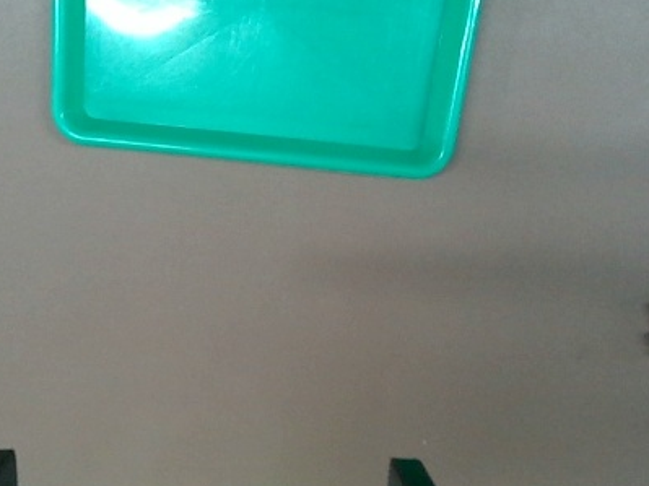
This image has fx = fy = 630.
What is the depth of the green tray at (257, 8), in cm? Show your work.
True span ~ 33.3 cm
Opposite edges: (55, 11), (476, 18)
Apparent span = sqrt((476 - 55)**2 + (18 - 11)**2) = 421 px
Distance = focal length * true span / apparent span = 630 * 33.3 / 421 = 49.8 cm
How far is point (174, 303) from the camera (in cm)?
59.8
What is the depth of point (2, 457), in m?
0.144
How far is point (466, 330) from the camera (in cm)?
59.2
